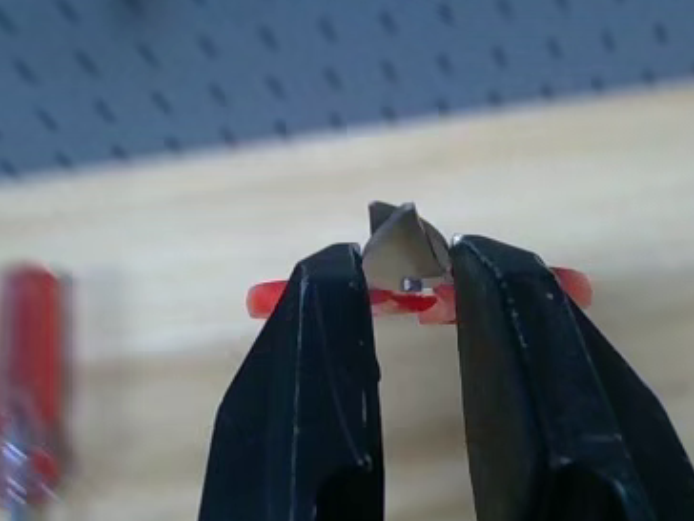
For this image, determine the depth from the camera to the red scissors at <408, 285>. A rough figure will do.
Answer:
approx. 10 centimetres
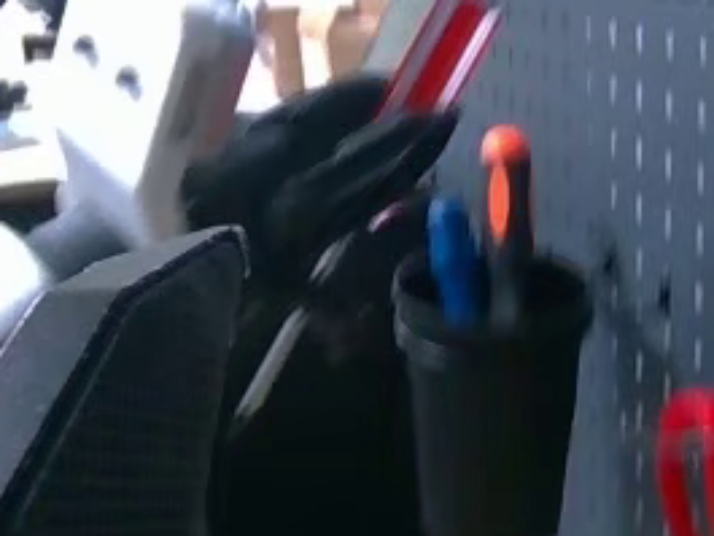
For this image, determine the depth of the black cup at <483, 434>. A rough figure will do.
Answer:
approx. 43 centimetres
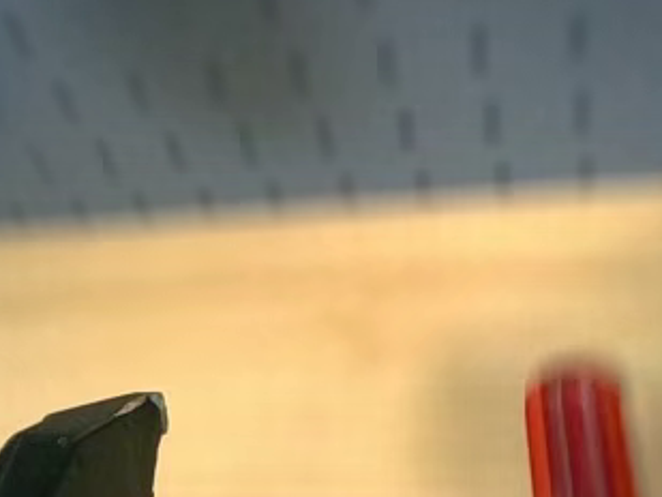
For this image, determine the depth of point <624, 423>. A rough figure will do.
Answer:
approx. 19 centimetres
